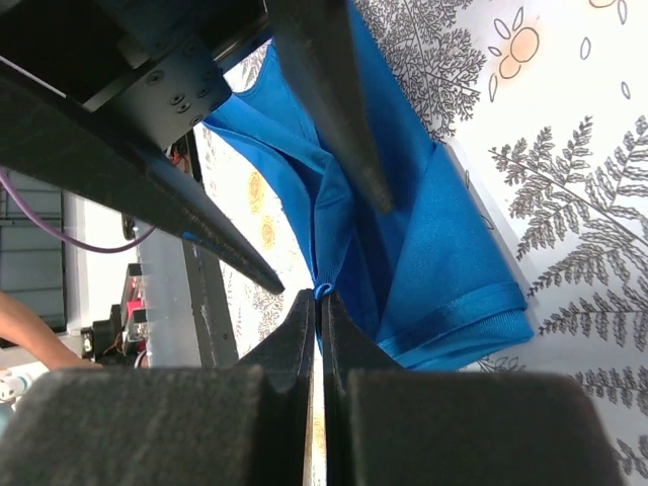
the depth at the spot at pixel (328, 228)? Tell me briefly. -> Its depth is about 16.7 cm.
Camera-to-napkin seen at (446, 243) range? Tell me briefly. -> Somewhere near 14.2 cm.
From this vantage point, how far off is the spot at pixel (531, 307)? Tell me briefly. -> Close to 13.2 cm.
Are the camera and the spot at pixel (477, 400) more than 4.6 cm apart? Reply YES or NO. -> NO
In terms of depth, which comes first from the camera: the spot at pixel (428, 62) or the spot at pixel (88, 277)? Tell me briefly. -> The closer one is the spot at pixel (428, 62).
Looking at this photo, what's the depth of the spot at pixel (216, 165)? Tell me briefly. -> 40.4 cm from the camera.
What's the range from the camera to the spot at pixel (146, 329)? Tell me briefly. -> Looks like 83.4 cm.
